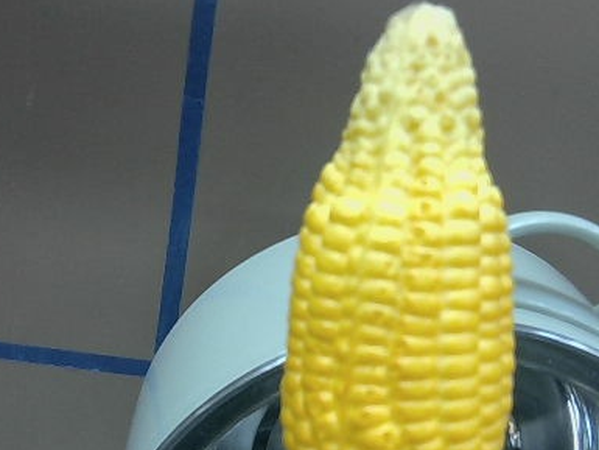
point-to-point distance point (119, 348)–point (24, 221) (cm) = 7.9
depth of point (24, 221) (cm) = 35.3
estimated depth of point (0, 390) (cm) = 37.8
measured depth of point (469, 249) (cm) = 12.5
